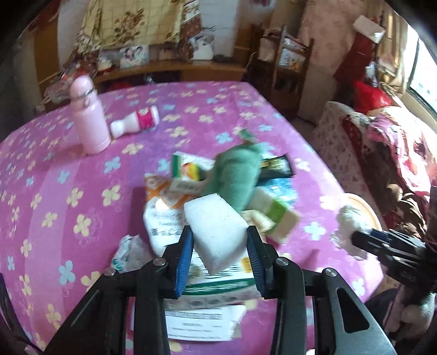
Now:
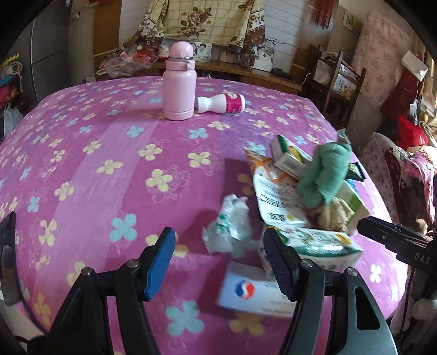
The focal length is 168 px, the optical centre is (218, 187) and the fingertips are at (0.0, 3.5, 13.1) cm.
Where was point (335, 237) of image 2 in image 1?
[236, 265]
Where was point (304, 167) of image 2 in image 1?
[203, 185]
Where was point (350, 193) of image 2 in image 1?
[269, 201]
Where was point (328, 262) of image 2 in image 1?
[222, 297]
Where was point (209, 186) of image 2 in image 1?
[118, 223]
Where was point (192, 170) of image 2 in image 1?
[105, 209]
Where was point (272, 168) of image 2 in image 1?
[169, 194]
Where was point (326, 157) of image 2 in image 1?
[223, 171]
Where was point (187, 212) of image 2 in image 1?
[104, 252]
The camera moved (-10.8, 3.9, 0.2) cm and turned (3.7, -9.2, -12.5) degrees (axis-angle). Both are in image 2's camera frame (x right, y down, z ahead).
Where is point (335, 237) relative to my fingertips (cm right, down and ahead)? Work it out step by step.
Same point in image 1: (236, 265)
Lens distortion: too large to triangulate
Depth by eye ~ 14.6 cm
Right of the camera ~ 13.0 cm
Down from the camera ~ 5.5 cm
From the fingertips = (right, down, depth) - fingertips = (13.0, 5.5, 14.6) - (0.0, 3.5, 13.1) = (13.0, 2.0, 1.5) cm
Is that point where the fingertips would close? no
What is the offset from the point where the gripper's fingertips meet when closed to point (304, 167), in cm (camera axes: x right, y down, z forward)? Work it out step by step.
Same point in image 1: (203, 185)
Lens distortion: too large to triangulate
Depth by eye ~ 21.5 cm
Right of the camera ~ 12.3 cm
Down from the camera ~ -2.8 cm
From the fingertips = (right, down, depth) - fingertips = (12.3, -2.8, 21.5) - (0.0, 3.5, 13.1) = (12.3, -6.3, 8.4) cm
Is that point where the fingertips would close? no
